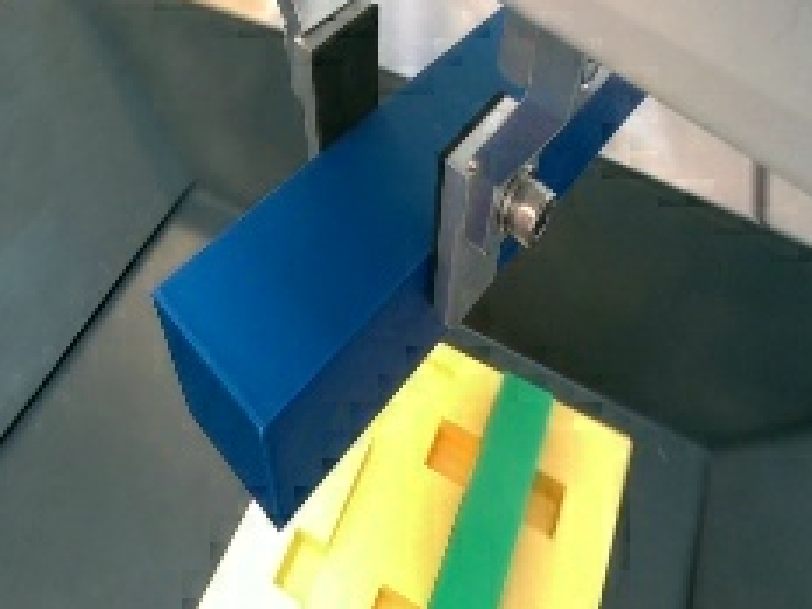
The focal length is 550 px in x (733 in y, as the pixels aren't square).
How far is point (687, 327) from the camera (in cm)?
40.4
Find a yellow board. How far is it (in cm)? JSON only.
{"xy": [295, 586], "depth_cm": 36.9}
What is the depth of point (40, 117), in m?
0.500
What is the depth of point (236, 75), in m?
0.487
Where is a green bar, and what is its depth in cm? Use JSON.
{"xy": [481, 565], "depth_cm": 33.1}
